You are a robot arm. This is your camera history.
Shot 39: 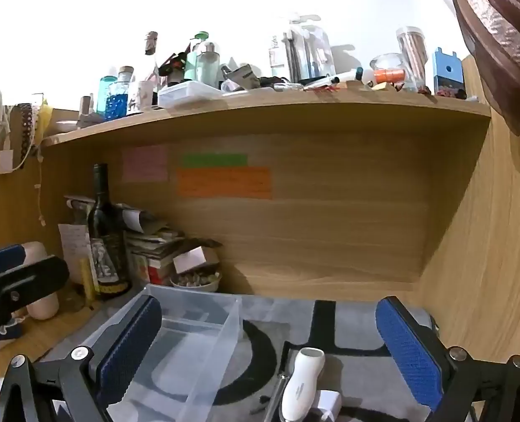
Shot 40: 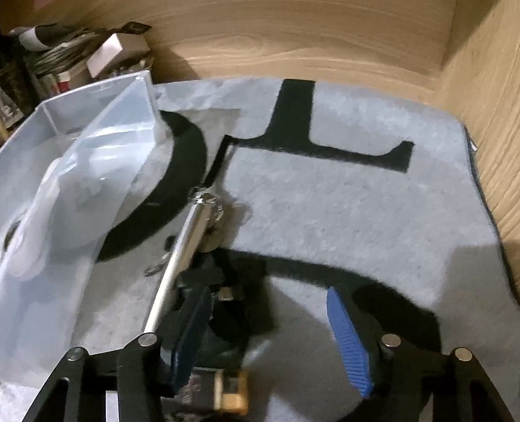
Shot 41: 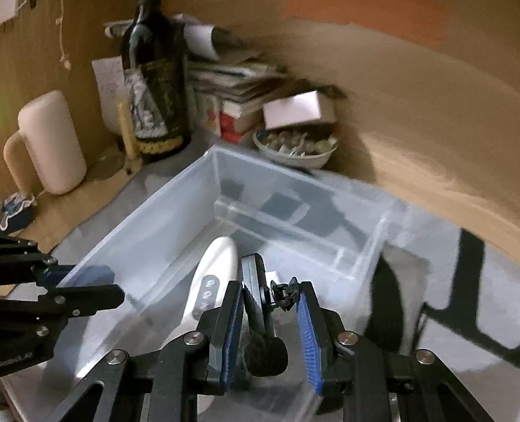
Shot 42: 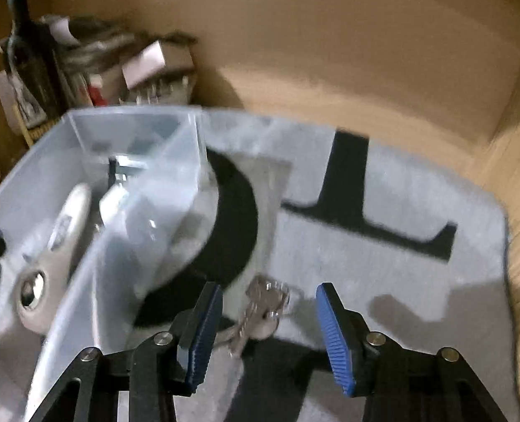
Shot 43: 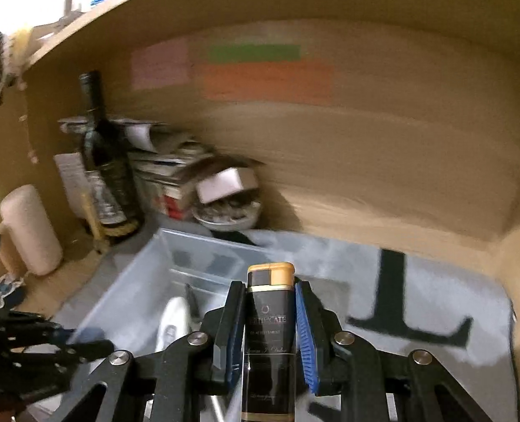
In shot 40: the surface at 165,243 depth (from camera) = 16.6 cm
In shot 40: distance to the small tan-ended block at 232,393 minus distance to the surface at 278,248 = -6.4 cm
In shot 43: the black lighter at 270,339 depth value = 9.7 cm
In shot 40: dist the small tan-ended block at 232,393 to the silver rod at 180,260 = 7.8 cm
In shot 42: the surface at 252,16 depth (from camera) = 25.5 cm
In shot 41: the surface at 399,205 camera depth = 28.6 cm
